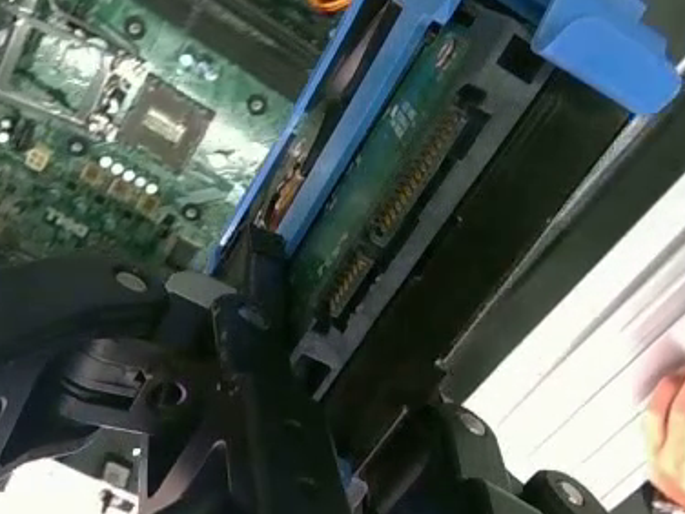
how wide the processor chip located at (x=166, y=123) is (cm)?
4.1
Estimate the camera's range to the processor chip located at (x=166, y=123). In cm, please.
40.2
